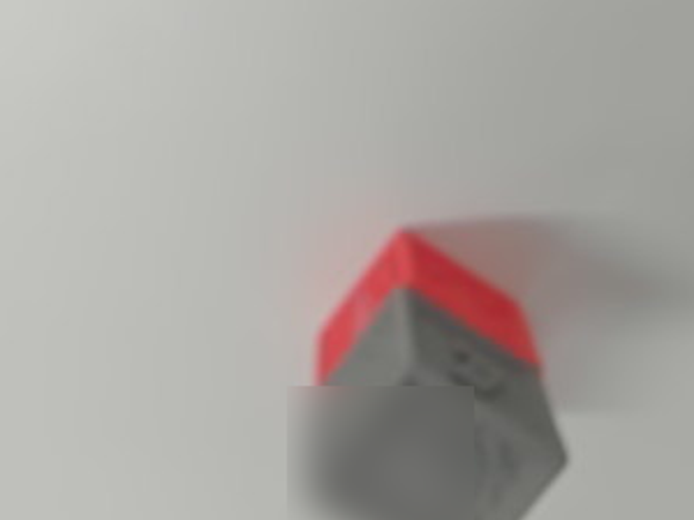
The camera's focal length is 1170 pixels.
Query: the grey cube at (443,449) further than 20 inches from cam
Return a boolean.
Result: false
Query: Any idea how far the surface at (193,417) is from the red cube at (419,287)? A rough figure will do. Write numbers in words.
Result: five inches
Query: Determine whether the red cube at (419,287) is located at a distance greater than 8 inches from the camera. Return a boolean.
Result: true
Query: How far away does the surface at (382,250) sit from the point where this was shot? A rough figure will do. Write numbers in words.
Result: seventeen inches
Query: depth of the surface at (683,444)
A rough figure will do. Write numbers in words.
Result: eighteen inches
